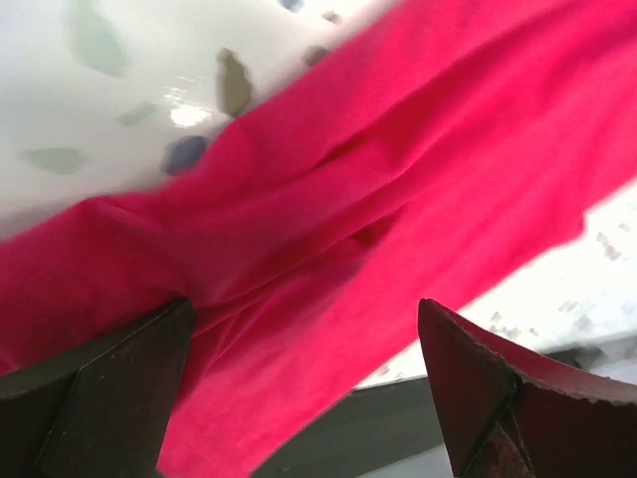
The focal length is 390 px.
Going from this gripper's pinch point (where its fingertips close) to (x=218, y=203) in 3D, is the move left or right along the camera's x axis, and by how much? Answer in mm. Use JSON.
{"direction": "left", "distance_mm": 27}

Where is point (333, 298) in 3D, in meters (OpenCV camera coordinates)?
(0.004, 0.025, 0.172)

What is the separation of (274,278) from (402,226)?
6.6cm

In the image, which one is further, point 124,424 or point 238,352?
point 238,352

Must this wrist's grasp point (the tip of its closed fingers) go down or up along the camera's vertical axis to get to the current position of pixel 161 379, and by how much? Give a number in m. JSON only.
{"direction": "down", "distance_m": 0.018}

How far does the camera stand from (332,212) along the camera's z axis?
0.14m

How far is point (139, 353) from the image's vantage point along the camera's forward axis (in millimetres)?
104

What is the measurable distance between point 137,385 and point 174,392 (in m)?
0.03

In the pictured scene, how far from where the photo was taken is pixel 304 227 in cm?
14.0

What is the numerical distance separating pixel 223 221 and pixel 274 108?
40 mm

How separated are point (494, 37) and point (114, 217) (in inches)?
5.86

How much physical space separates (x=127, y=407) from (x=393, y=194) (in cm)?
11.3

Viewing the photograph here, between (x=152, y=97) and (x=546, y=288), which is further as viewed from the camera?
(x=546, y=288)

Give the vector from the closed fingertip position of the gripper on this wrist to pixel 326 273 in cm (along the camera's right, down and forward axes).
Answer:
(0.9, -1.2, 1.3)

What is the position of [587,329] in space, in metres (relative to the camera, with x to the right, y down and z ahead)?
(0.285, 0.094, 0.416)

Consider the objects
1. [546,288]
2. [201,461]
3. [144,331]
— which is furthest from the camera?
[546,288]

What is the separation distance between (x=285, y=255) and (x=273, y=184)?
0.087 ft

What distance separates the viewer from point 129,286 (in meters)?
0.12

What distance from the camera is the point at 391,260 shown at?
0.621ft

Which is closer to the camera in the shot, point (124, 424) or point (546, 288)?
point (124, 424)

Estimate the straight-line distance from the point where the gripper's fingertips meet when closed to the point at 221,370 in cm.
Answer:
4.8

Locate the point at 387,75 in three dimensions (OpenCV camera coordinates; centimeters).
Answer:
(2.1, -5.6, 13.0)

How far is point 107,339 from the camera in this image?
0.10 metres

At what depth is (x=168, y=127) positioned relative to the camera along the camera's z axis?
116 millimetres

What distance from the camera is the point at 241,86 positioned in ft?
0.39

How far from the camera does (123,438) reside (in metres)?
0.10

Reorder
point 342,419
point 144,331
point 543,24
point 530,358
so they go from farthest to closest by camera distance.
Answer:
point 342,419, point 543,24, point 144,331, point 530,358
